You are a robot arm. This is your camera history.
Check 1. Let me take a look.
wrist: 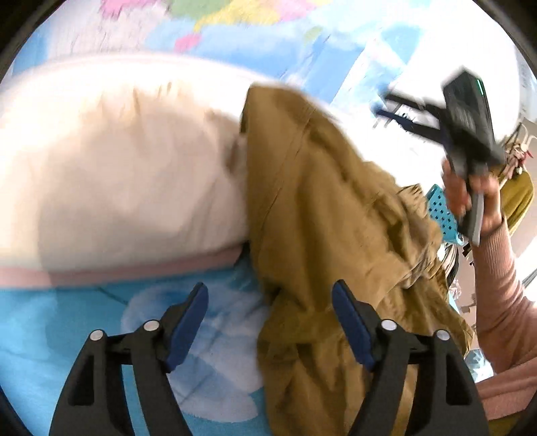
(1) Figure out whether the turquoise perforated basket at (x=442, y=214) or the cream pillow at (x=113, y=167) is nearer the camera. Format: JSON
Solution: {"result": "cream pillow"}
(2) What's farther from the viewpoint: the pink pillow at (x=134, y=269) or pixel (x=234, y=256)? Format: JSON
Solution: {"result": "pixel (x=234, y=256)"}
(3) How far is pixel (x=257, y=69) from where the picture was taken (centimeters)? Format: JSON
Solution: {"result_cm": 25.1}
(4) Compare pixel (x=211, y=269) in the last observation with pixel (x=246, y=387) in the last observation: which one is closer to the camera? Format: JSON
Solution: {"result": "pixel (x=246, y=387) in the last observation"}
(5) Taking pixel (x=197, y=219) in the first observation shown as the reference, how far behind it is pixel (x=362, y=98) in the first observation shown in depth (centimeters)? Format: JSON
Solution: {"result_cm": 18.4}
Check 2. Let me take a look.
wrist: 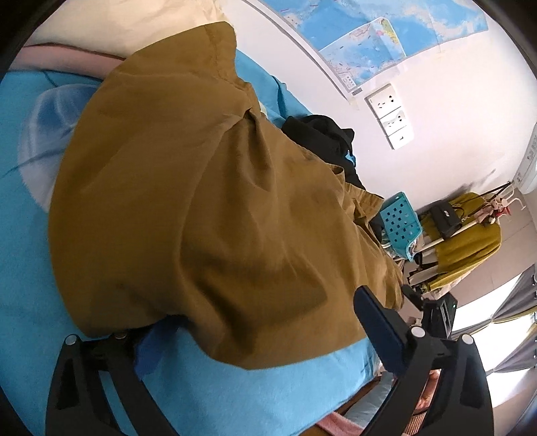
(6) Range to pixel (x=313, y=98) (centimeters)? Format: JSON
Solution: {"result_cm": 41.3}
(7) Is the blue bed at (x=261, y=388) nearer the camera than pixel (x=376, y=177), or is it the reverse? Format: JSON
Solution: {"result": "blue bed at (x=261, y=388)"}
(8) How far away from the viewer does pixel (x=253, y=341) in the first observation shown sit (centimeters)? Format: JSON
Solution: {"result_cm": 16.4}
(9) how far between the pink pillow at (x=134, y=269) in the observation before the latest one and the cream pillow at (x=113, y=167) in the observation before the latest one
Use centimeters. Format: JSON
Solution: {"result_cm": 8.0}
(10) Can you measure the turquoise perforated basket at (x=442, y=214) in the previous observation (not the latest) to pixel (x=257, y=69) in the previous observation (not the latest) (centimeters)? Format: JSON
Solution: {"result_cm": 96.4}
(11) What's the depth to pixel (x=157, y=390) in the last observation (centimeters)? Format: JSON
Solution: {"result_cm": 7.3}
